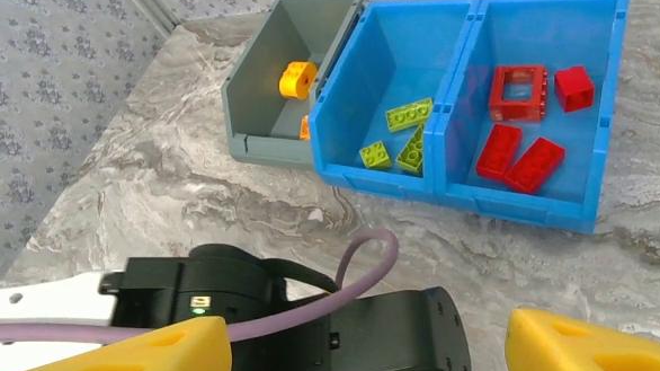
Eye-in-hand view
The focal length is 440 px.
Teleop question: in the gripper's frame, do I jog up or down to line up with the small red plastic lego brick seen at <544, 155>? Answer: Move the gripper down.
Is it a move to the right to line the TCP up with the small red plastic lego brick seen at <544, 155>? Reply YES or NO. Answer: YES
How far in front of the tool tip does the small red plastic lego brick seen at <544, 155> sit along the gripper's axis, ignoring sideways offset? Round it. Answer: Roughly 0.36 meters ahead of the tips.
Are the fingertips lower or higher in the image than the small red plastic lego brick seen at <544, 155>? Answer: In the image, the fingertips appear lower than the small red plastic lego brick seen at <544, 155>.
